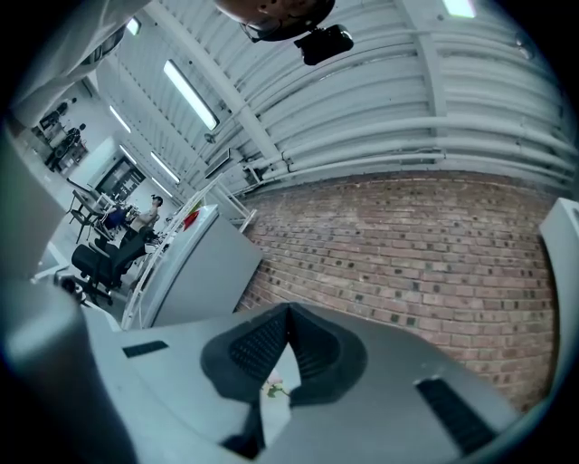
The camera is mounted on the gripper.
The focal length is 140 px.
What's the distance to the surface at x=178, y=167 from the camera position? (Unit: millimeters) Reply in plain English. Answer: The range from the camera to the surface at x=178, y=167 is 3623 mm.
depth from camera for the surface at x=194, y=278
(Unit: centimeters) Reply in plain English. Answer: The camera sees the surface at x=194, y=278 at a depth of 70.0 cm.
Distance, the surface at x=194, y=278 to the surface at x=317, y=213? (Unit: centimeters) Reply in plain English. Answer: A straight line from the surface at x=194, y=278 to the surface at x=317, y=213 would be 108.9 cm long.
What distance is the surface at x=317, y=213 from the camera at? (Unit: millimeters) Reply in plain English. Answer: The estimated depth of the surface at x=317, y=213 from the camera is 1251 mm.
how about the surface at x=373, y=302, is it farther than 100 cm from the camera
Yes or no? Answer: no
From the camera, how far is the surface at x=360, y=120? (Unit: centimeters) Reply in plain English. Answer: The surface at x=360, y=120 is at a depth of 115.1 cm.
